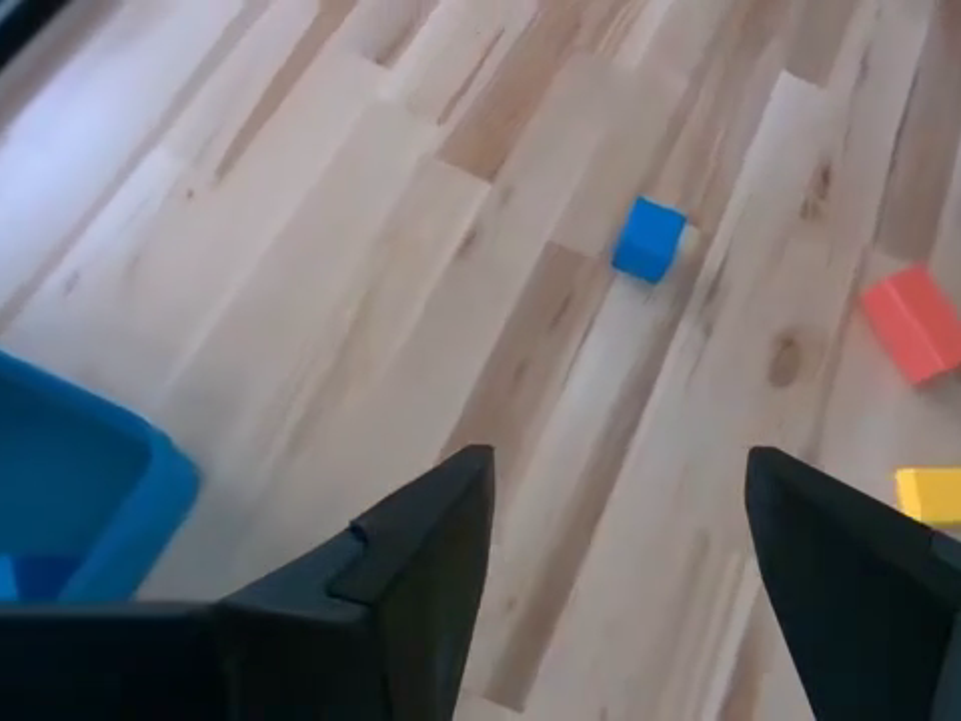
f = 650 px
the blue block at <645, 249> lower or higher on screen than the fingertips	Higher.
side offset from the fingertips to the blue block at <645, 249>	Right: 2.8 cm.
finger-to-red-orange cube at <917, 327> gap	31.2 cm.
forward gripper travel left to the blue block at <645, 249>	25.4 cm.
